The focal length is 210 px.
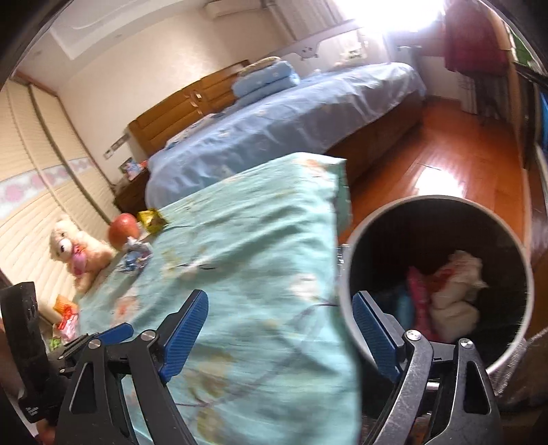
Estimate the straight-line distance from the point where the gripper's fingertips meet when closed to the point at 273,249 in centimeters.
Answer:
8.4

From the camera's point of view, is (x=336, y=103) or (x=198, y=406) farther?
(x=336, y=103)

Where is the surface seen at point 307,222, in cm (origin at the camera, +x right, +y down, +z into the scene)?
(3.0, -1.3, 22.3)

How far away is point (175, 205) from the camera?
44.9 centimetres

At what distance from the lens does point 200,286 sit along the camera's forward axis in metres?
0.22

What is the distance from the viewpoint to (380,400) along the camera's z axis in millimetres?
108

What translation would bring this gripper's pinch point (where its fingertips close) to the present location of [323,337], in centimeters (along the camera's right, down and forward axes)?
(3.1, 3.7, 0.7)

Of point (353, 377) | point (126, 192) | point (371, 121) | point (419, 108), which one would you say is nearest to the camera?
point (353, 377)

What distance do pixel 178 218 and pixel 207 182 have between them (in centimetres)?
19.3

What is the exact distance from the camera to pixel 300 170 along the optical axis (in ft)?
1.01

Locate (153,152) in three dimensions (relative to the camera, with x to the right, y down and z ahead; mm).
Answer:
(-1431, -943, 1980)

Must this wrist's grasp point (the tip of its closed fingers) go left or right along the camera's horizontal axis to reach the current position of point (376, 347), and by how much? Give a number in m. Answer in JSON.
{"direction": "right", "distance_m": 0.043}

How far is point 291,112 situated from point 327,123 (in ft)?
0.49

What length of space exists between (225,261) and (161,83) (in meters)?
2.75

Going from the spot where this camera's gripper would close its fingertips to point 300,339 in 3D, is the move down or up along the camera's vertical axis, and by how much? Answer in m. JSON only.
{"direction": "down", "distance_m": 0.036}

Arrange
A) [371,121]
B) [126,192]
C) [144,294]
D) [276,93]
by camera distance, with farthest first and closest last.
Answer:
[126,192] > [276,93] > [371,121] > [144,294]

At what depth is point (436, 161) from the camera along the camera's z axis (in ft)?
2.87

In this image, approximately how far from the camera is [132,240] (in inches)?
12.27

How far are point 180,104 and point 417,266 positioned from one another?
2686mm

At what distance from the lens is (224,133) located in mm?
597

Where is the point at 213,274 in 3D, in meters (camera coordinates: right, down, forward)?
(-0.071, 0.043, 0.219)

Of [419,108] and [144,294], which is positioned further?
[419,108]

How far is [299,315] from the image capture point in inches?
5.86

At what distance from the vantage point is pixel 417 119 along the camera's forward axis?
1.10 m

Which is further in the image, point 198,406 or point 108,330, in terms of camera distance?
point 108,330

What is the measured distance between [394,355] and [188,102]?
2.75 meters

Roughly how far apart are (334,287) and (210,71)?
9.656 feet
